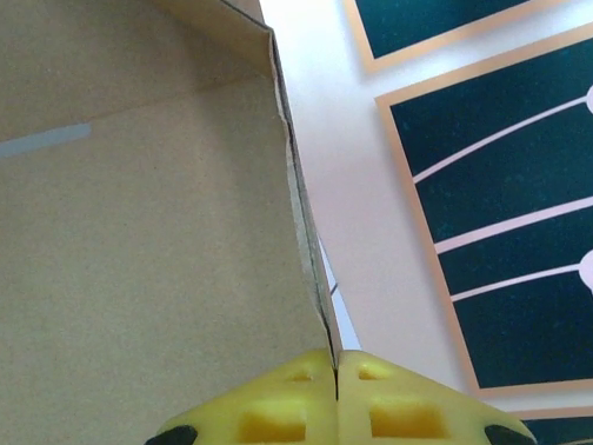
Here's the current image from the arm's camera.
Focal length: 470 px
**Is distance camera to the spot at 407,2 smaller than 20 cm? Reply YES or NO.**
NO.

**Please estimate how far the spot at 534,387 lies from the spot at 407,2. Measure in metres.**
Roughly 0.389 m.

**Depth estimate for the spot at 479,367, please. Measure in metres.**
Roughly 0.473 m.

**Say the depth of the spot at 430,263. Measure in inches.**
Roughly 17.8 in.

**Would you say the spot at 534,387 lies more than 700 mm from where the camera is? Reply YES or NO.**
NO.

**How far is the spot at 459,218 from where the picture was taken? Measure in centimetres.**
Roughly 42.6 cm.

